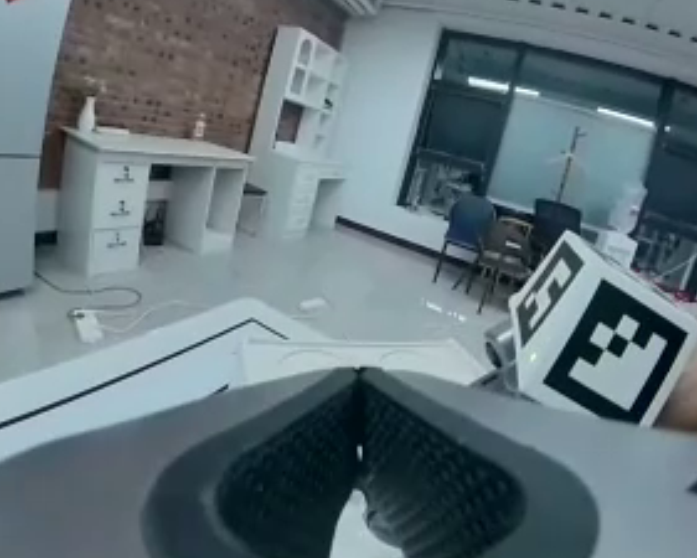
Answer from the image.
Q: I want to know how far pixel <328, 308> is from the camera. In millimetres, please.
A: 2429 millimetres.
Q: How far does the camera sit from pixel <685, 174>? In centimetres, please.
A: 302.4 centimetres.
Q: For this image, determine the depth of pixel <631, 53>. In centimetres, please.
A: 271.3 centimetres.
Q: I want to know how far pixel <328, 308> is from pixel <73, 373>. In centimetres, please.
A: 209.8 centimetres.
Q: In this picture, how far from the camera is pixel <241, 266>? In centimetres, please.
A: 263.6 centimetres.
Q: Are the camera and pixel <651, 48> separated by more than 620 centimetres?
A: No.
